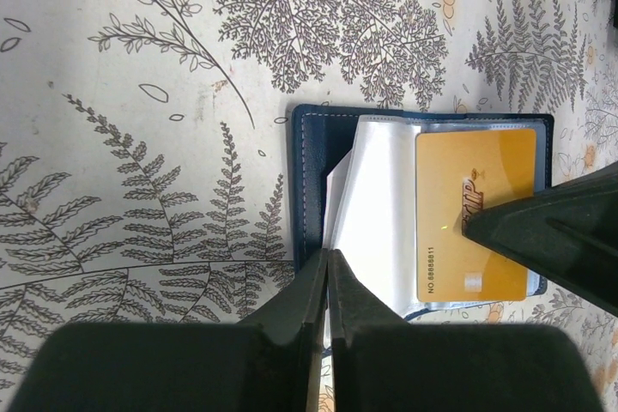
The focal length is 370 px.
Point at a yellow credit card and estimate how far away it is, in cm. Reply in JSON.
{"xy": [476, 165], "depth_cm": 17.3}
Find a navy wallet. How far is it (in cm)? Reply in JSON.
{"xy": [322, 124], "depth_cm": 14.5}
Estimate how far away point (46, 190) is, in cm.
9.9
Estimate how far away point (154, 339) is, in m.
0.032
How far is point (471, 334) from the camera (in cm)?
3.3
